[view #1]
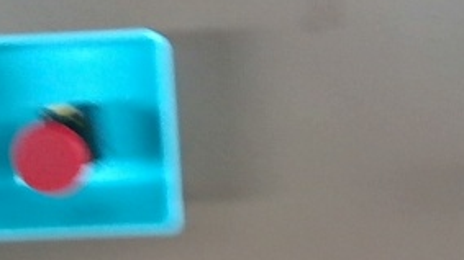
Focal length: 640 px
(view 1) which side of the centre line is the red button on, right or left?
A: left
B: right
A
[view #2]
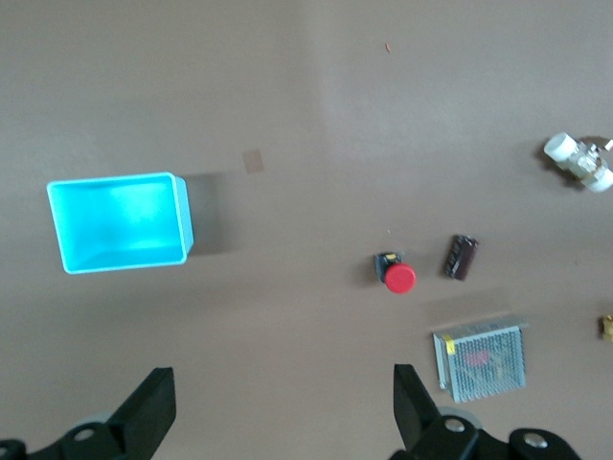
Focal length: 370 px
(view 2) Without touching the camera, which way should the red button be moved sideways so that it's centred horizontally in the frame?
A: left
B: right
A
